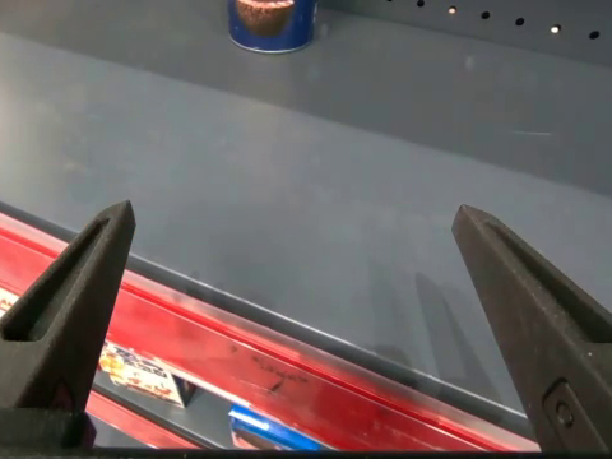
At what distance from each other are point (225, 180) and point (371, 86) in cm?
13.5

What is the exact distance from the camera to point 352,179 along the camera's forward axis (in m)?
0.242

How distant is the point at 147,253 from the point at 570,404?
6.96 inches

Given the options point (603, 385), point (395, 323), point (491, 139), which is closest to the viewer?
point (603, 385)

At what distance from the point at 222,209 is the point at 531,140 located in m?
0.199

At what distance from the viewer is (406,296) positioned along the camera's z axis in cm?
19.8

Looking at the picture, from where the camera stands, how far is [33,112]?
0.847 feet

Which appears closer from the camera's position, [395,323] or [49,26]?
[395,323]

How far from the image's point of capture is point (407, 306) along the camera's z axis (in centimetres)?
19.5

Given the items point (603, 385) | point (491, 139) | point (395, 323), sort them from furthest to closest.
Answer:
point (491, 139)
point (395, 323)
point (603, 385)

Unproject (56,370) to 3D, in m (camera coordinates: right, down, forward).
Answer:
(-0.045, 0.025, 0.071)

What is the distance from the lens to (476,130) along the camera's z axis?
0.277 metres

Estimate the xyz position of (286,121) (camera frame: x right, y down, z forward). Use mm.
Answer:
(-13, -70, 270)

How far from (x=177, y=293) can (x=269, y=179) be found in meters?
0.087

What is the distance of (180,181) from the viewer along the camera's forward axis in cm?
23.1

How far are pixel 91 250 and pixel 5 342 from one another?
34 millimetres

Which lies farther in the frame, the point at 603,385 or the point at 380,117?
the point at 380,117

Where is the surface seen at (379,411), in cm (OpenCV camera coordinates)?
(2.8, 7.2, 16.7)

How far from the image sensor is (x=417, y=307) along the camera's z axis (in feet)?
0.638

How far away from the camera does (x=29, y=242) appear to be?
0.645 feet

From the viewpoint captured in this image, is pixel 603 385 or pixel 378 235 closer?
pixel 603 385

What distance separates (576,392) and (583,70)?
331 mm

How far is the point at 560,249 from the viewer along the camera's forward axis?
0.224 meters
